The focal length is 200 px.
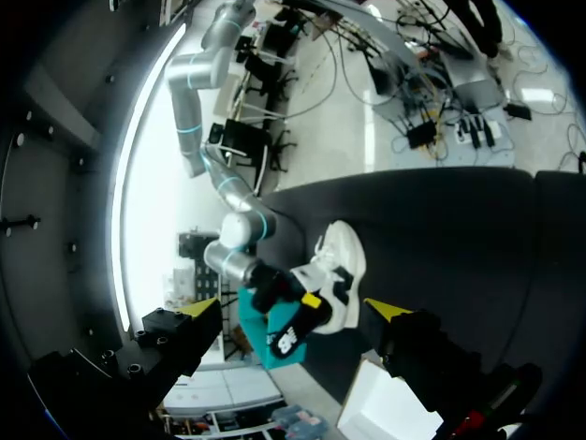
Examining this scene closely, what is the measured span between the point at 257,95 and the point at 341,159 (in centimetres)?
269.4

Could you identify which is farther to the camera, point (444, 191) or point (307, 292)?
point (307, 292)

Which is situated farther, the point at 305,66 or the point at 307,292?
the point at 305,66

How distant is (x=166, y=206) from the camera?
2717 mm

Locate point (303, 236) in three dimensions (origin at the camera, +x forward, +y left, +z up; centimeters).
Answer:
(71.4, -3.9, -5.9)

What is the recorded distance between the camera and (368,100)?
1393 mm

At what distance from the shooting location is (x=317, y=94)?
6.914ft

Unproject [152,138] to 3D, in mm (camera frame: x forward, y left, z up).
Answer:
(2490, 2355, 1402)

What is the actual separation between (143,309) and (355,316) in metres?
3.825

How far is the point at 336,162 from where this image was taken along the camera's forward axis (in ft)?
5.734

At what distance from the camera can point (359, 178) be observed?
492 millimetres

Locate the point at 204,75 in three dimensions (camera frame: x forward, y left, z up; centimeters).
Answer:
(38.6, 23.6, 39.1)

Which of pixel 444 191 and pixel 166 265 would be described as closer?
pixel 444 191

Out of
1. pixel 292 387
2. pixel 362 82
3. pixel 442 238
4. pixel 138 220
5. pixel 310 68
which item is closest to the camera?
pixel 442 238

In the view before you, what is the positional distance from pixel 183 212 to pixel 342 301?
3.087 metres

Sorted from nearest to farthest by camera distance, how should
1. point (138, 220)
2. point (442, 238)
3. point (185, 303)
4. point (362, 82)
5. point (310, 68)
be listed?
point (442, 238) < point (362, 82) < point (310, 68) < point (138, 220) < point (185, 303)

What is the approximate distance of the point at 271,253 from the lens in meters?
0.959

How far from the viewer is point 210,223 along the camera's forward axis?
306.6 cm

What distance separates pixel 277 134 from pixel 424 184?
3.033m

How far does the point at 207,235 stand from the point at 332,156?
206.6cm

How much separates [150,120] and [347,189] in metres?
3.618

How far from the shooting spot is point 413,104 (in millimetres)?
828

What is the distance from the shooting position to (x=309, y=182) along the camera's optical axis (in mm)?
2144
